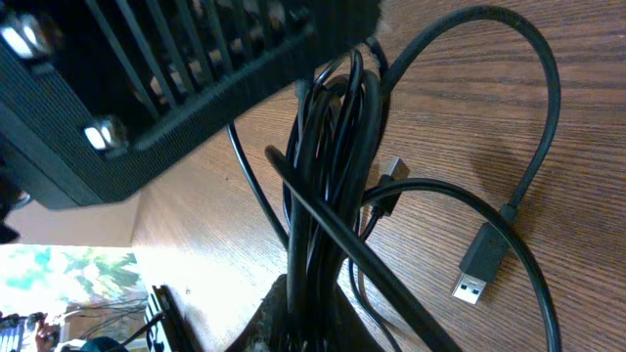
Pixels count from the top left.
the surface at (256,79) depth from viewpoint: 7.2 cm.
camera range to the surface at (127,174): 7.4 cm.
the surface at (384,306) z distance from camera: 19.4 cm.
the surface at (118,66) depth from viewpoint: 6.7 cm.
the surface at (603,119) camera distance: 12.8 cm.
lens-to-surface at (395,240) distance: 19.6 cm.
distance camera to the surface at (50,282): 208.6 cm.
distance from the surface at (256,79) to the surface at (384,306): 17.0 cm.
